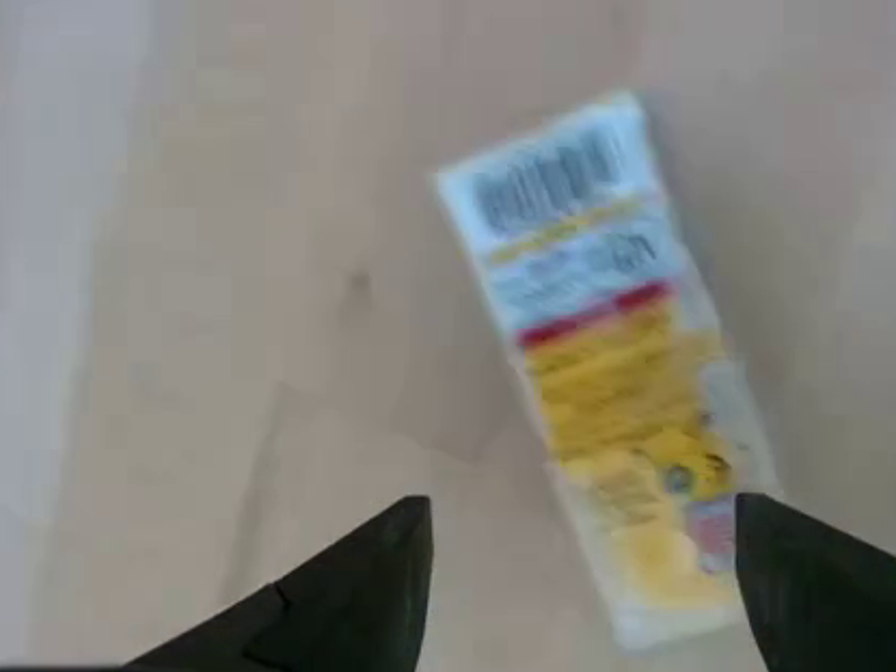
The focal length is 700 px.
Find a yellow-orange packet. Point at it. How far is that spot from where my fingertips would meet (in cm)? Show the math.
Where the fingertips would meet: at (577, 518), depth ≈ 11.0 cm
Yellow-orange packet: at (605, 370), depth ≈ 12.1 cm
Ahead = object depth − fingertip depth = 12.1 − 11.0 = 1.1 cm
Right of the fingertips ≈ 0.6 cm
Down from the fingertips ≈ -2.3 cm
Distance = √(ahead² + right² + down²) = √(1.1² + 0.6² + (-2.3)²) = 2.6 cm
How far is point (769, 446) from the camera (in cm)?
12.3
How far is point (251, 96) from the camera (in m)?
0.133
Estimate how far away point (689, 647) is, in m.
0.133
